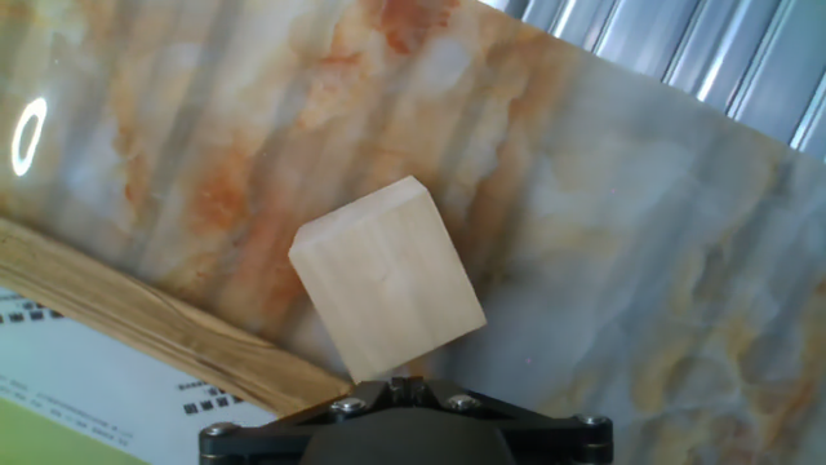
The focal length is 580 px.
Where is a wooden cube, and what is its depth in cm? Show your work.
Location: (374, 257)
Edge pixels: (319, 310), (453, 247)
Span in the image = sqrt((453 - 319)**2 + (310 - 247)**2) = 148 px
Actual span ~ 5.8 cm
Distance = focal length * actual span / span in the image = 580 * 5.8 / 148 = 22.7 cm
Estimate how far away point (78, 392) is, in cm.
22.3
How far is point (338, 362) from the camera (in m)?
0.29
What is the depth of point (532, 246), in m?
0.29
